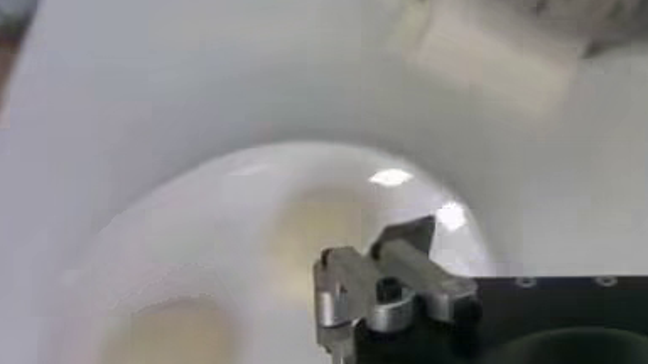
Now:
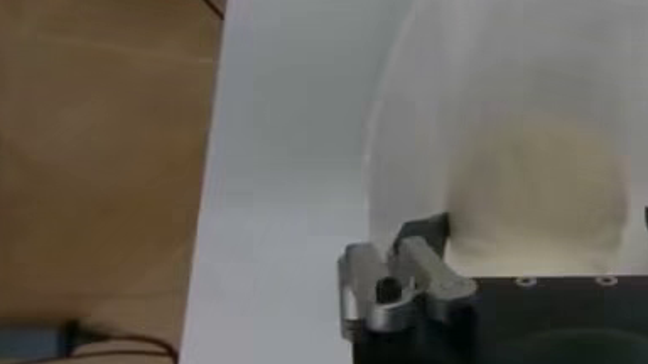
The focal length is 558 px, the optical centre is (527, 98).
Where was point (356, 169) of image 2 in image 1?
[40, 335]
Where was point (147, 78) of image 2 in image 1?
out of view
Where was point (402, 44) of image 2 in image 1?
[86, 262]
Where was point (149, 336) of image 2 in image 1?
out of view
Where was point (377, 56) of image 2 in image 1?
[72, 259]
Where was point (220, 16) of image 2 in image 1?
out of view
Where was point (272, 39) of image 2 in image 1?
out of view
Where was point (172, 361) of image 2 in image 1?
out of view
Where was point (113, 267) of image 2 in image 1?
out of view
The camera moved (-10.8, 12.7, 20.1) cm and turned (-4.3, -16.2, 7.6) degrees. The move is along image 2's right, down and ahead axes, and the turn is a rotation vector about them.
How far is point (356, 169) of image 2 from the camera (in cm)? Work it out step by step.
Match in image 1: (40, 335)
Lens distortion: small
Corrected for the turn = (40, 335) rotated by (4.3, 16.2, -7.6) degrees = (301, 294)
Parallax in y = 294 - 169 = 125 px
Pixels from centre = 294 - 98 = 196 px
Depth = (focal length × move down - pixels from centre × move ahead) / parallax = (558 × 12.7 - 196 × 20.1) / 125 = (7086.6 - 3939.6) / 125 = 3147 / 125 = 25.2 cm
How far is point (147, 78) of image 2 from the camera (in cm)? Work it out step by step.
Match in image 1: out of view, so can't triangulate
Depth ≈ 96.1 cm
